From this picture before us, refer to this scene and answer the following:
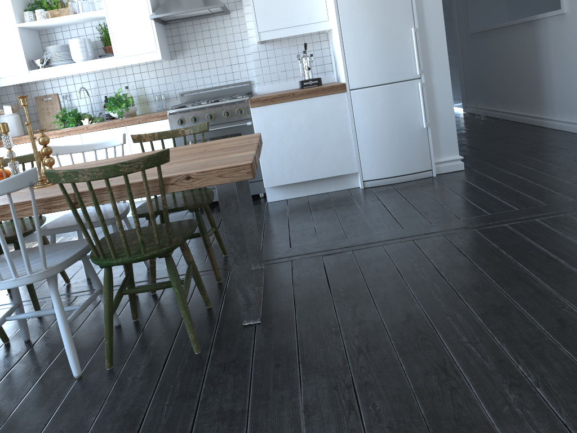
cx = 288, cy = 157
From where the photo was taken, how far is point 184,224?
2229 mm

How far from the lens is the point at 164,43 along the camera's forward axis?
457 centimetres

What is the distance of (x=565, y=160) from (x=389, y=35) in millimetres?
1701

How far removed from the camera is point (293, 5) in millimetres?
4155

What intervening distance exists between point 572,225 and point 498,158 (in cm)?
179

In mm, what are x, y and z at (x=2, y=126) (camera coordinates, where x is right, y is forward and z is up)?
(-1345, 2333, 147)

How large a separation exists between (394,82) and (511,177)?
1134mm

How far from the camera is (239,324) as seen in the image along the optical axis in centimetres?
215

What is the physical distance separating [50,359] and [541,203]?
2.78 meters

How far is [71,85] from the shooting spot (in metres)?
4.73

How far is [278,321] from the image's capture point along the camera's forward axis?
2.12 metres

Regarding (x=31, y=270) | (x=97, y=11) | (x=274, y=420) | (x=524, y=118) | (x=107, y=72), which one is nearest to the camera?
(x=274, y=420)

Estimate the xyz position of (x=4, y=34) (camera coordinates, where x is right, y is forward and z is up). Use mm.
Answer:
(-2448, 4281, 1057)

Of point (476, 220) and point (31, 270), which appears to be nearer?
point (31, 270)

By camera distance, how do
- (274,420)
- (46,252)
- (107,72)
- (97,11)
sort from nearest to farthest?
(274,420), (46,252), (97,11), (107,72)

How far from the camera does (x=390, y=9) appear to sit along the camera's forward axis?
3.85m

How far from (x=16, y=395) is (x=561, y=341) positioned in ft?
6.52

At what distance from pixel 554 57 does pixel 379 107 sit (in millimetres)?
2295

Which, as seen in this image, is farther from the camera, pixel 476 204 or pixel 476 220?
pixel 476 204

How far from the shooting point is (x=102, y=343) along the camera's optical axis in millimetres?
2193

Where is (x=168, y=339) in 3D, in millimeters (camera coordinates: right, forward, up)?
(-515, 2123, -780)

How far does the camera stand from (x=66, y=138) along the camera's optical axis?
431cm

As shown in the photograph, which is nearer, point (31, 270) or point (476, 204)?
point (31, 270)
